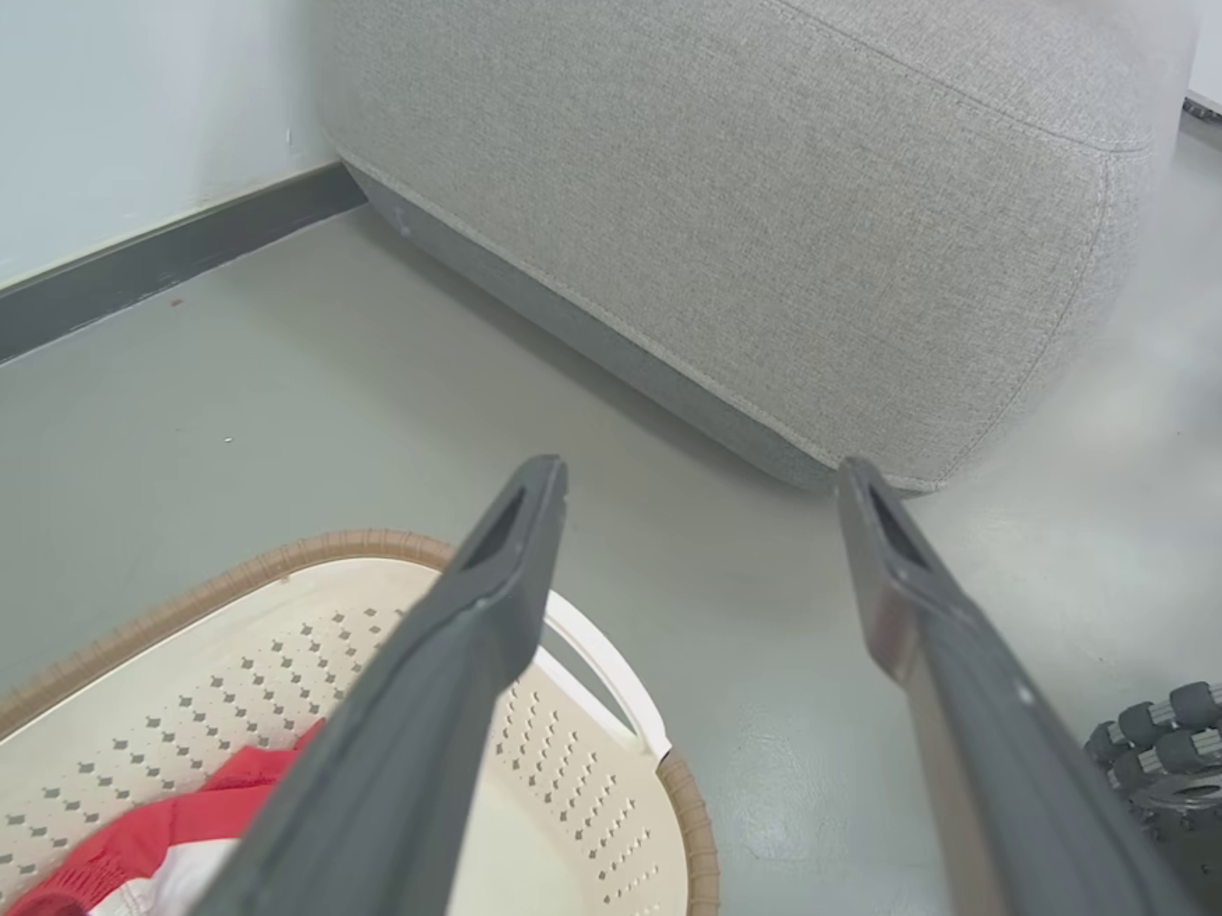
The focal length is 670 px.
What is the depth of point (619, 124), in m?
0.356
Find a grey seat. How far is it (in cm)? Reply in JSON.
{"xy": [778, 201], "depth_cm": 33.7}
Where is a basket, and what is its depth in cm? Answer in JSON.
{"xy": [260, 647], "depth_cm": 26.7}
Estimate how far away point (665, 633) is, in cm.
43.7
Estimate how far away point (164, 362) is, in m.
0.459
